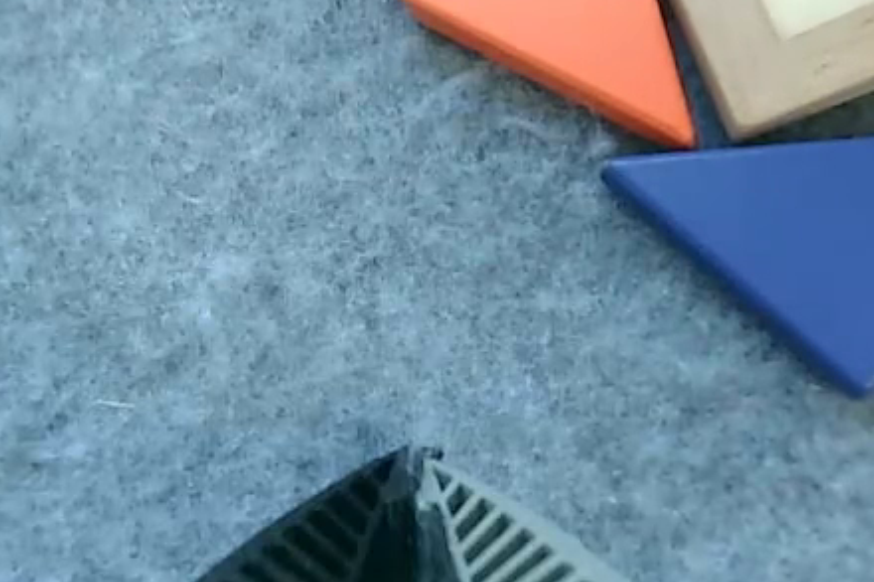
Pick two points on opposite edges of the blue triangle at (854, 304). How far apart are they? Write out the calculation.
Physical size ≈ 3.4 cm
Opposite edges: (843, 140), (861, 394)
Apparent size = √((861 - 843)² + (394 - 140)²) = 255 px
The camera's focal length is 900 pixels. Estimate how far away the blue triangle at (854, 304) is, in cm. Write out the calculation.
Distance from the camera = focal length × physical size / apparent size = 900 × 3.4 / 255 = 12.0 cm
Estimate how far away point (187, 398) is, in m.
0.144
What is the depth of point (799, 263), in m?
0.121
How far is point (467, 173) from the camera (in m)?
0.139
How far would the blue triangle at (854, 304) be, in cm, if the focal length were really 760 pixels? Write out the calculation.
Distance from the camera = focal length × physical size / apparent size = 760 × 3.4 / 255 = 10.1 cm
